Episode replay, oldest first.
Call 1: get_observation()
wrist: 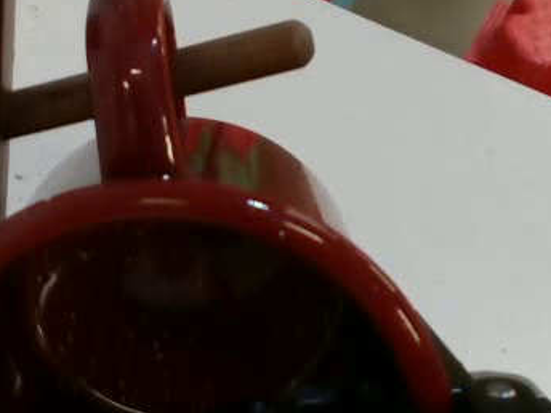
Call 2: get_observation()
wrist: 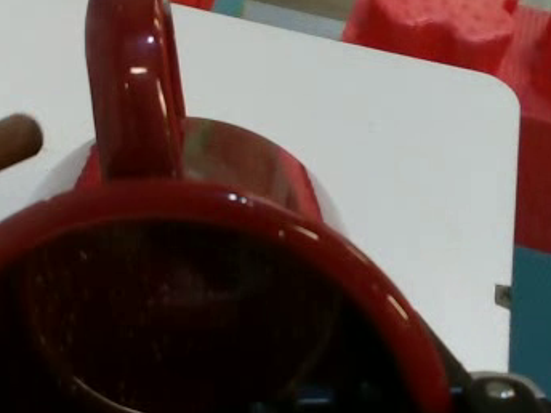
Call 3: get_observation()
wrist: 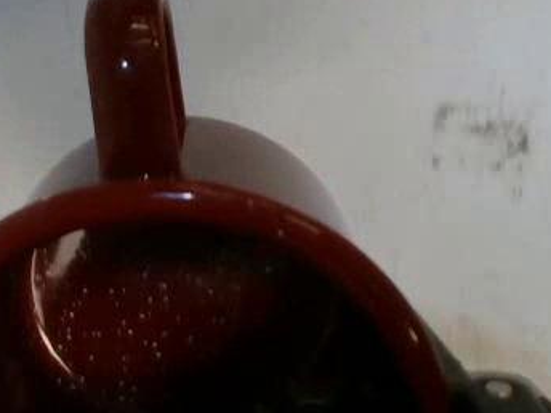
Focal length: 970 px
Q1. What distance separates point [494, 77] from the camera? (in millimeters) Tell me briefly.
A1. The photo places point [494, 77] at a depth of 352 millimetres.

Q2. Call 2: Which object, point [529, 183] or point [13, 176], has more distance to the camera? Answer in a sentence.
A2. Seen from the camera, of point [529, 183] and point [13, 176] the further one is point [529, 183].

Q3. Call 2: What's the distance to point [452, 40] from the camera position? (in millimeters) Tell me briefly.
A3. The depth of point [452, 40] is 771 millimetres.

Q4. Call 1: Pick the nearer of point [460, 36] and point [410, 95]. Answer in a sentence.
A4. Out of point [460, 36] and point [410, 95], closest to the camera is point [410, 95].

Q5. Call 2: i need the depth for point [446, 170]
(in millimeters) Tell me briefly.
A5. Point [446, 170] has a depth from the camera of 610 millimetres.

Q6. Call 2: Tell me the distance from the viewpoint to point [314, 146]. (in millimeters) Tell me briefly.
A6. The camera is separated from point [314, 146] by 609 millimetres.

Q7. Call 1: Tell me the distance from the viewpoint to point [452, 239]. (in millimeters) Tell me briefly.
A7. Point [452, 239] sits 564 millimetres from the camera.

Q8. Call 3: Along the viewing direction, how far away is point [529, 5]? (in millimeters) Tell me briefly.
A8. Along the camera's viewing axis, point [529, 5] is 349 millimetres out.

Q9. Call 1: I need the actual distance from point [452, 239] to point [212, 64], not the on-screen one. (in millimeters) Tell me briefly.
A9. The 3D distance between point [452, 239] and point [212, 64] comes to 395 millimetres.

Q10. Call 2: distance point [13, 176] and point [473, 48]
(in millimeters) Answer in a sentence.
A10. The vector from point [13, 176] to point [473, 48] has a length of 387 millimetres.

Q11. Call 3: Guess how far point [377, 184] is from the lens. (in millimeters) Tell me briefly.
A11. From the lens, point [377, 184] is about 358 millimetres away.

